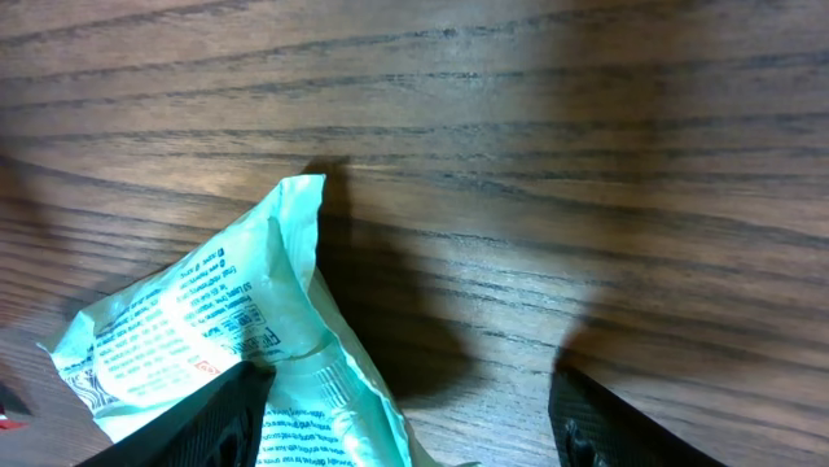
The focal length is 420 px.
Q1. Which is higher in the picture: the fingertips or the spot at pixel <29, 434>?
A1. the fingertips

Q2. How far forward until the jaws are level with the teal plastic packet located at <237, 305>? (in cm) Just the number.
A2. 0.7

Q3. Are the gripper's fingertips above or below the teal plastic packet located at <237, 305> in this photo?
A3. below

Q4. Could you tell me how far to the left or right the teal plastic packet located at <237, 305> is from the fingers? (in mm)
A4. 39 to the left

